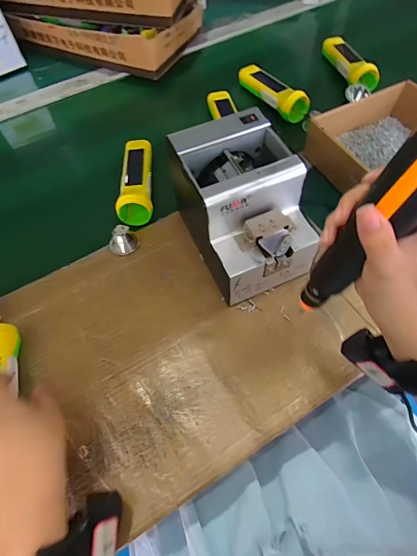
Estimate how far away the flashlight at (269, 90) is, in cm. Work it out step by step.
Opposite edges: (238, 74), (308, 112)
Real size ≈ 15.2 cm
Size in pixels = √((308 − 238)² + (112 − 74)²) = 80 px
Focal length ≈ 350 px
Distance from the camera = focal length × real size ÷ size in pixels = 350 × 15.2 ÷ 80 = 66.5 cm
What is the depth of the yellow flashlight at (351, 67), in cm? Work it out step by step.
Opposite edges: (322, 43), (377, 87)
Real size ≈ 14.1 cm
Size in pixels = √((377 − 322)² + (87 − 43)²) = 70 px
Distance from the camera = focal length × real size ÷ size in pixels = 350 × 14.1 ÷ 70 = 70.5 cm
